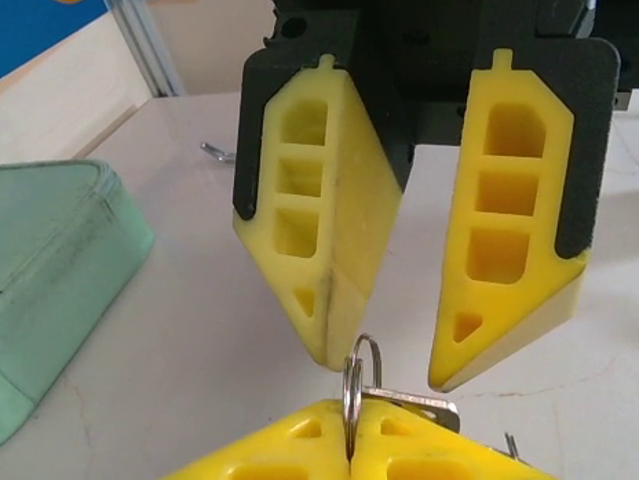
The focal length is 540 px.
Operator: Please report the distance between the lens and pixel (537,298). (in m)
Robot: 0.097 meters, roughly.
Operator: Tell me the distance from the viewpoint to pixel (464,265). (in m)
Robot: 0.102 meters.
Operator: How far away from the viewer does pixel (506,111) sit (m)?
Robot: It's 0.102 meters away.
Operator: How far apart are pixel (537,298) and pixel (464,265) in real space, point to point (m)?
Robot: Around 0.014 meters, point to point.
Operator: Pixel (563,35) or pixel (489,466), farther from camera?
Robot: Pixel (563,35) is deeper.
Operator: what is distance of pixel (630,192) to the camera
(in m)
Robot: About 0.423 meters.
